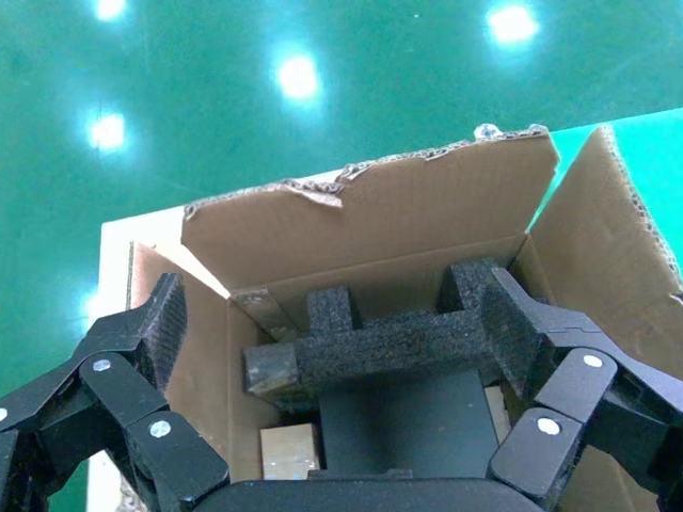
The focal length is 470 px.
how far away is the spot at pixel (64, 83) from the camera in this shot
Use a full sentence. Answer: Along the camera's viewing axis, the spot at pixel (64, 83) is 22.6 in out.
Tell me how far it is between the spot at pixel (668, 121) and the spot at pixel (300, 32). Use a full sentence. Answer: From the spot at pixel (668, 121) to the spot at pixel (300, 32) it is 15.7 in.
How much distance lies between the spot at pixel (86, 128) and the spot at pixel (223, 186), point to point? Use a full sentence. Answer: Taking depth into account, the spot at pixel (86, 128) and the spot at pixel (223, 186) are 8.1 in apart.
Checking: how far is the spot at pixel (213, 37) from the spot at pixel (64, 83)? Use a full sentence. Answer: The real-world distance between the spot at pixel (213, 37) and the spot at pixel (64, 83) is approximately 8.1 in.
